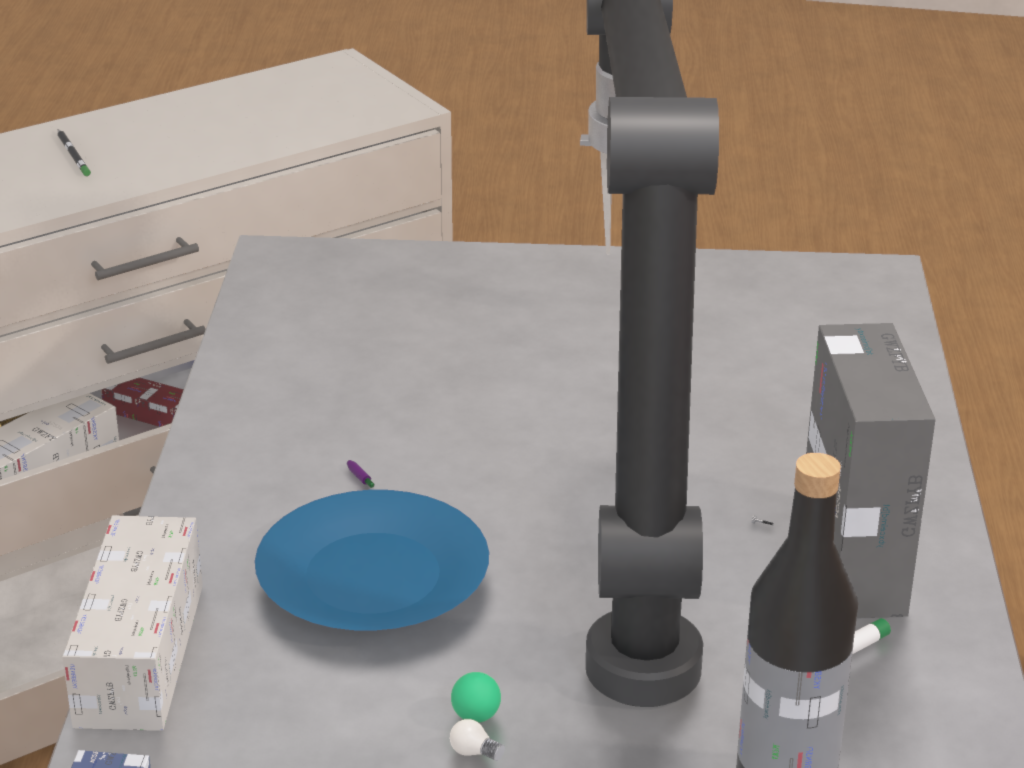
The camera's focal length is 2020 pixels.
distance camera to the bulb seen at <474, 740>: 1.6 metres
front-most of the plug seen at <360, 473>, the ball seen at <476, 697>: The ball
point <407, 385> camera distance: 2.0 metres
the plate seen at <372, 560> depth estimate: 1.8 metres
